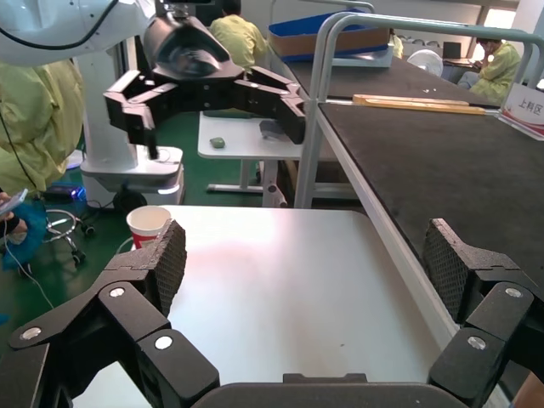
Prompt: What's farther from the viewpoint: the paper cup at (x=148, y=225) or point (x=495, y=82)?
Response: Point (x=495, y=82).

